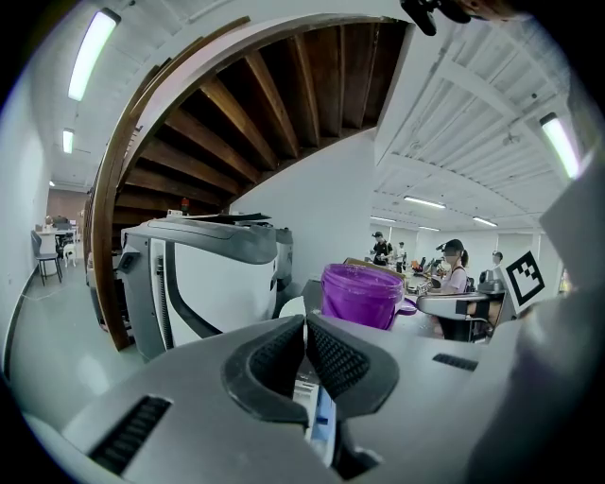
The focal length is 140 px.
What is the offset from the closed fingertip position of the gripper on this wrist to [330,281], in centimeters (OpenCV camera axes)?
(4.5, 1.5, 14.5)

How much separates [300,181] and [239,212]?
82.3 cm

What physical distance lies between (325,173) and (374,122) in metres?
0.932

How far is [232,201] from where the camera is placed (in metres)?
1.648

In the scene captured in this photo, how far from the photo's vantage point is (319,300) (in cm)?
49.9

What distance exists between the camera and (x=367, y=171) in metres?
1.450

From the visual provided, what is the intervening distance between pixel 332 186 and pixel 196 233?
4.703 feet

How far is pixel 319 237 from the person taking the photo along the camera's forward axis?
156.1 cm

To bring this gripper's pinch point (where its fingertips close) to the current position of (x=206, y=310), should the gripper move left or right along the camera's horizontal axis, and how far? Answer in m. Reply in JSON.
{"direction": "left", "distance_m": 0.295}

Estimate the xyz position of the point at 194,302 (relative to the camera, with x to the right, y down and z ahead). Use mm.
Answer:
(-324, 178, 353)

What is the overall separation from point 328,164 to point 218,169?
3.848ft

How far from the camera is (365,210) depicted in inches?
59.10

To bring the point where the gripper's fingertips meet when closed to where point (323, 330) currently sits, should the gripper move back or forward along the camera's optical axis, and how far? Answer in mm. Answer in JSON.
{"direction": "back", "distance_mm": 25}

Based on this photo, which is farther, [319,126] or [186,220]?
[319,126]

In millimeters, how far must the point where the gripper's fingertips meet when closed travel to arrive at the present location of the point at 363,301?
140

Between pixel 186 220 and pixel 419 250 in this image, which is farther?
pixel 419 250

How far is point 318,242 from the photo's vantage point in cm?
156.7

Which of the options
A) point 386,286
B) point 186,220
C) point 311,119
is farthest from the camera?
point 311,119

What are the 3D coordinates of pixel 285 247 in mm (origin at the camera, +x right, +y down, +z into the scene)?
(-140, 25, 1188)

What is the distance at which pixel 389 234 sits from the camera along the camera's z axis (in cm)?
481.2

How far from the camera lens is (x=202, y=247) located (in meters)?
0.356

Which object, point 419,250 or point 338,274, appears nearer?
point 338,274

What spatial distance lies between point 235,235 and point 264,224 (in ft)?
0.660

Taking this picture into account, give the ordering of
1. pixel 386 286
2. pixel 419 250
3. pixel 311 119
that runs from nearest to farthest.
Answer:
pixel 386 286 → pixel 311 119 → pixel 419 250

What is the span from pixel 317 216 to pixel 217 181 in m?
1.110

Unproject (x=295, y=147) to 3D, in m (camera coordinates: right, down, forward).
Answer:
(-0.066, -1.021, 1.340)

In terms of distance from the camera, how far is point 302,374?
0.190m
